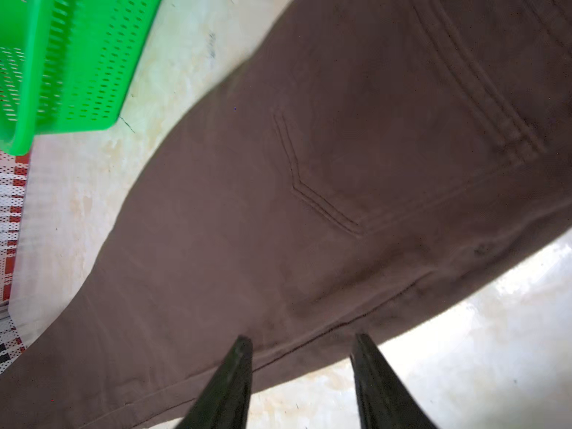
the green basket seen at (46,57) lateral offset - 0.22 meters left.
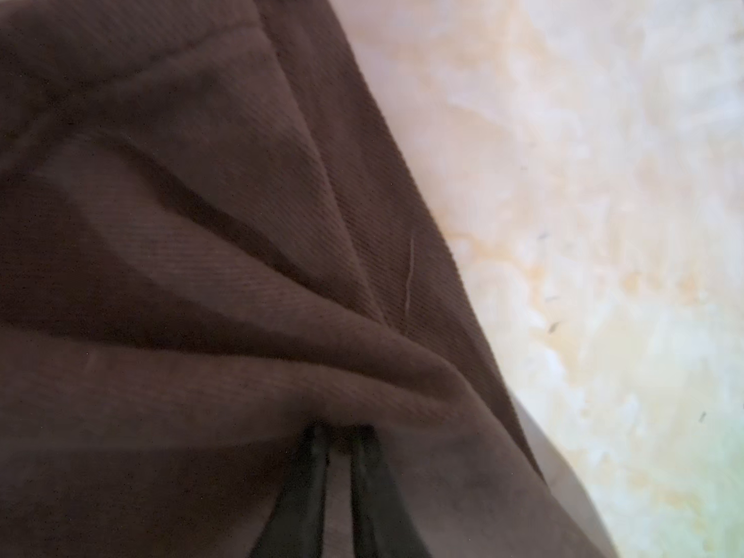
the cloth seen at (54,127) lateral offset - 0.06 meters left.
